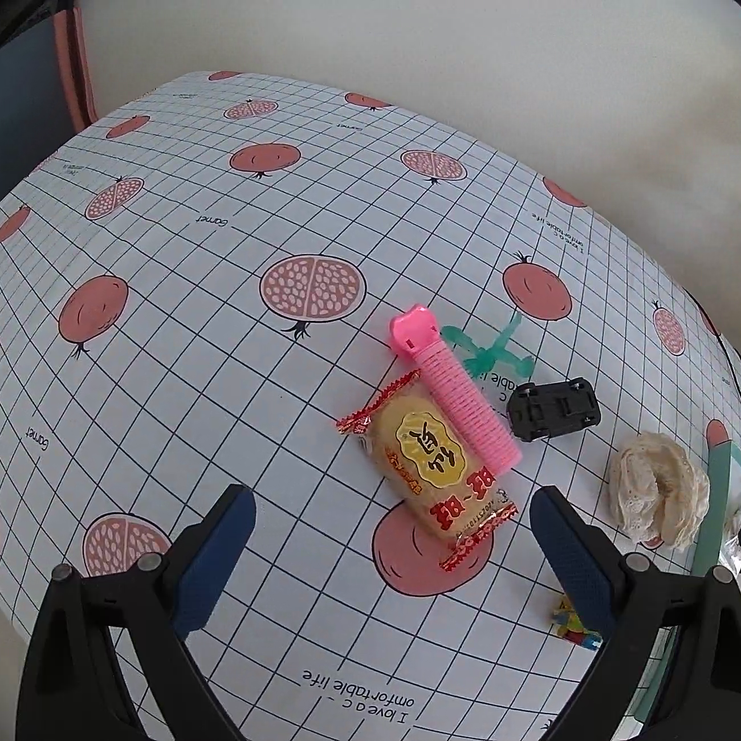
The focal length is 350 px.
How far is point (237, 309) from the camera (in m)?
0.22
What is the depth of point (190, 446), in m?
0.18
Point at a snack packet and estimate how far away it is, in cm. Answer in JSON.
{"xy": [428, 468], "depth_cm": 17.5}
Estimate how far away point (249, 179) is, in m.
0.27
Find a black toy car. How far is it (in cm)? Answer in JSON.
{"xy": [554, 411], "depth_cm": 20.7}
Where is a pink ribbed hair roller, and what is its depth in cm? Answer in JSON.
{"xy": [458, 389], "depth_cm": 20.1}
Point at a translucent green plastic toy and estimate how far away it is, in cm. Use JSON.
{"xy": [486, 353], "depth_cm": 23.9}
